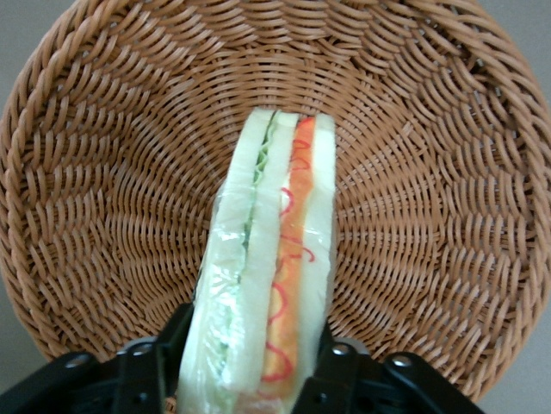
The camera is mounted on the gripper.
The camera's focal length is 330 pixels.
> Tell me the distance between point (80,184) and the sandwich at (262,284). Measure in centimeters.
13.7
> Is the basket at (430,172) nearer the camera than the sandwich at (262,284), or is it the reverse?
sandwich
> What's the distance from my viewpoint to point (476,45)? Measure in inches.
5.9
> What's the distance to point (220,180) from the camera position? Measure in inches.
8.2
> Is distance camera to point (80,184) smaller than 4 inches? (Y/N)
N
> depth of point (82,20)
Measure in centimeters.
15.3
